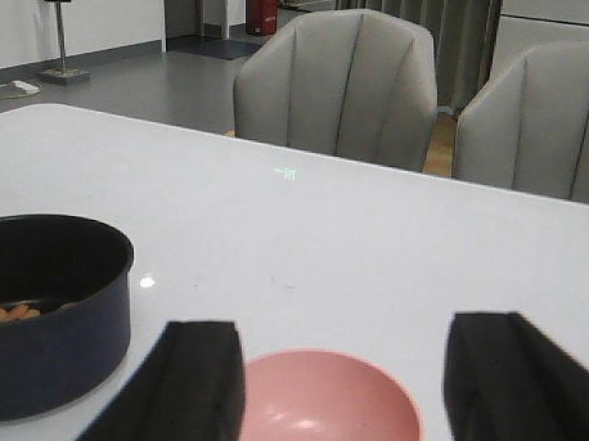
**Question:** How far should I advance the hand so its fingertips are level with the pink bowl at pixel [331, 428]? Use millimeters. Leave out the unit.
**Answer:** 247

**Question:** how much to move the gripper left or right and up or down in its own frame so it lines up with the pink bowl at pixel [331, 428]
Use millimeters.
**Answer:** 4 to the left, then 231 down

